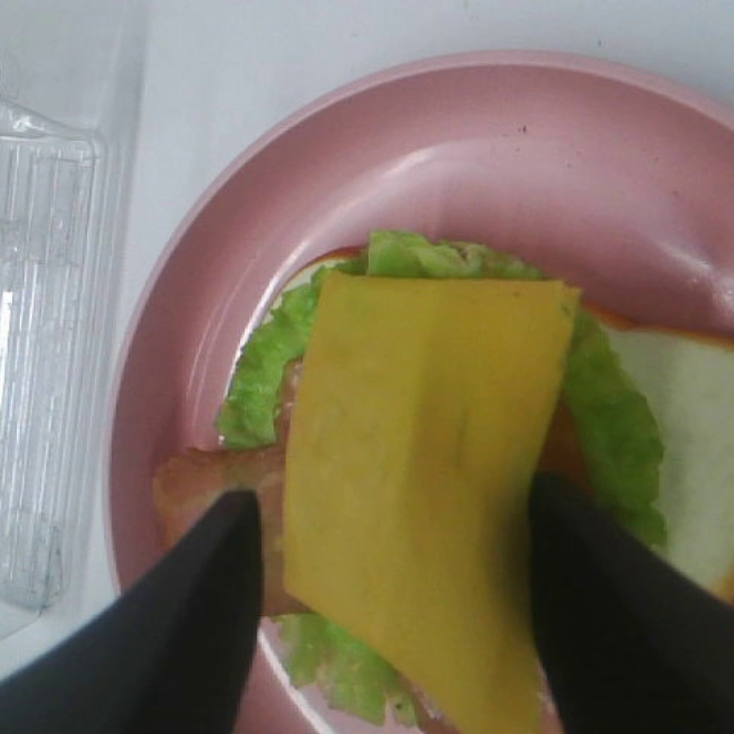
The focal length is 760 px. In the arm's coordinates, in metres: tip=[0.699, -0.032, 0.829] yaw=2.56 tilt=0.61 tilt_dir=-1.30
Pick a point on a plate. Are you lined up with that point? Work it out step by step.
Plate: at (589, 167)
Going straight down, the gripper lands at: (523, 468)
Offset right in the picture: about 0.018 m
Offset up in the picture: about 0.073 m
Picture right, in the arm's axes = (cos(yaw), sin(yaw)) = (cos(2.56), sin(2.56)) = (-0.836, 0.549)
Picture up, in the arm's axes = (-sin(yaw), cos(yaw)) = (-0.549, -0.836)
Move = offset right * picture right + offset up * picture up = 0.018 * (-0.836, 0.549) + 0.073 * (-0.549, -0.836) = (-0.055, -0.051) m
Goal = tip + move = (0.699, -0.032) + (-0.055, -0.051) = (0.644, -0.083) m
Distance to move = sqrt((-0.055)^2 + (-0.051)^2) = 0.075 m
Lined up (within 0.02 m)? 0.075 >= 0.02, so no
